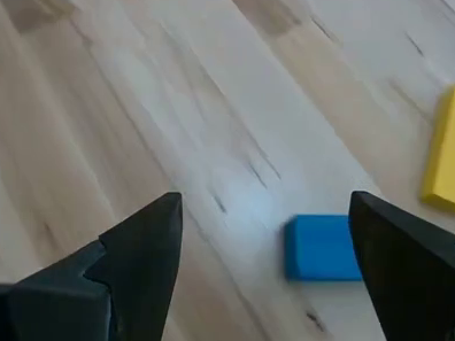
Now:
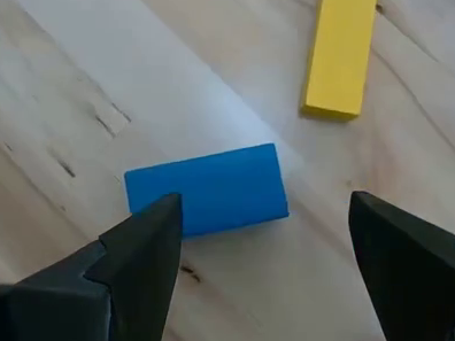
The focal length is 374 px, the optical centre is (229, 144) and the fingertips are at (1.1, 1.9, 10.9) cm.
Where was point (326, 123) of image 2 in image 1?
[438, 214]
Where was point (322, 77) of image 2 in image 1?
[446, 175]
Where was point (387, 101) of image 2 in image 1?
out of view
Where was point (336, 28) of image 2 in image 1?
out of view
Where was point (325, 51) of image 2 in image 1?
[450, 155]
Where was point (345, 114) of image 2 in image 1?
out of view
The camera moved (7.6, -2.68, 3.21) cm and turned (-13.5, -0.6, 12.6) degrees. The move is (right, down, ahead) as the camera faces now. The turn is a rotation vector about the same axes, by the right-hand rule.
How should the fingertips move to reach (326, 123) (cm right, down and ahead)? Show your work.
Same point in image 1: (438, 214)
Lens distortion: small
With the camera's turn undone = (438, 214) rotated by (13.5, 0.6, -12.6) degrees = (443, 78)
Parallax in x = 443 - 326 = 117 px
Pixels from centre = 443 - 229 = 214 px
Depth = (focal length * move right - pixels from centre * move ahead) / parallax = (374 * 7.6 - 214 * 3.21) / 117 = (2842.4 - 686.94) / 117 = 2155.46 / 117 = 18.4 cm
Right of the camera = (x - centre x) * depth / focal length = (326 - 229) * 18.4 / 374 = 4.8 cm
Down from the camera = (y - centre y) * depth / focal length = (123 - 144) * 18.4 / 374 = -1.0 cm
Offset = (right, down, depth) - fingertips = (4.8, -1.0, 18.4) - (1.1, 1.9, 10.9) = (3.7, -2.9, 7.5) cm
Between the fingers? no
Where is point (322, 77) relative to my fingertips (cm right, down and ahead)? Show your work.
Same point in image 1: (446, 175)
Lens distortion: small
With the camera's turn undone = (446, 175) rotated by (13.5, 0.6, -12.6) degrees = (448, 37)
Parallax in x = 448 - 322 = 126 px
Pixels from centre = 448 - 229 = 219 px
Depth = (focal length * move right - pixels from centre * move ahead) / parallax = (374 * 7.6 - 219 * 3.21) / 126 = (2842.4 - 702.99) / 126 = 2139.41 / 126 = 17.0 cm
Right of the camera = (x - centre x) * depth / focal length = (322 - 229) * 17.0 / 374 = 4.2 cm
Down from the camera = (y - centre y) * depth / focal length = (77 - 144) * 17.0 / 374 = -3.0 cm
Offset = (right, down, depth) - fingertips = (4.2, -3.0, 17.0) - (1.1, 1.9, 10.9) = (3.1, -4.9, 6.1) cm
Between the fingers? no
